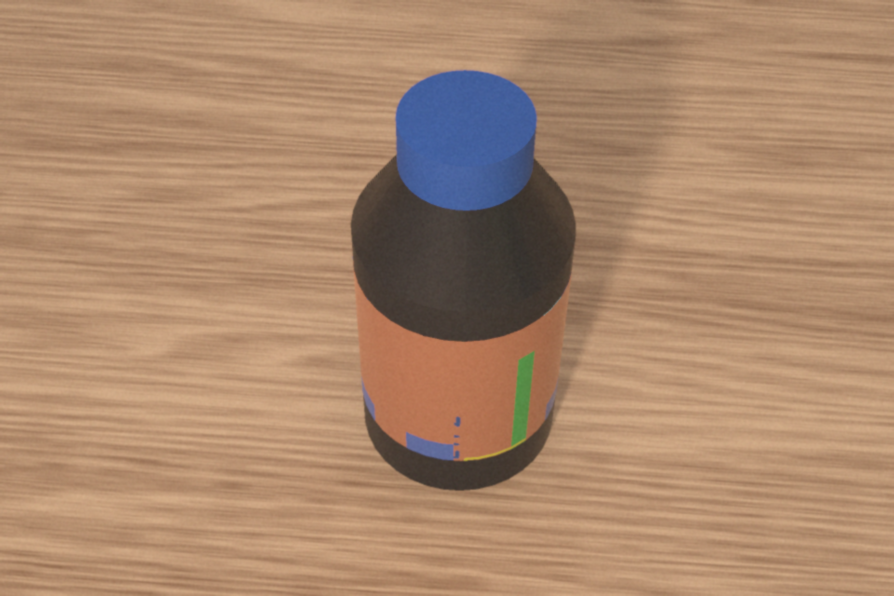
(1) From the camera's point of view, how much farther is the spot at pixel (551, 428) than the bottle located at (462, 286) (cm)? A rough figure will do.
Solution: 7 centimetres
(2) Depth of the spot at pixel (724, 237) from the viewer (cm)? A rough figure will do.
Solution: 40 centimetres
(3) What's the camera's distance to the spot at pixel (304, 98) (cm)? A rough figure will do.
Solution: 44 centimetres
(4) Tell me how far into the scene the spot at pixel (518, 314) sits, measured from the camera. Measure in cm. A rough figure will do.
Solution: 29 centimetres
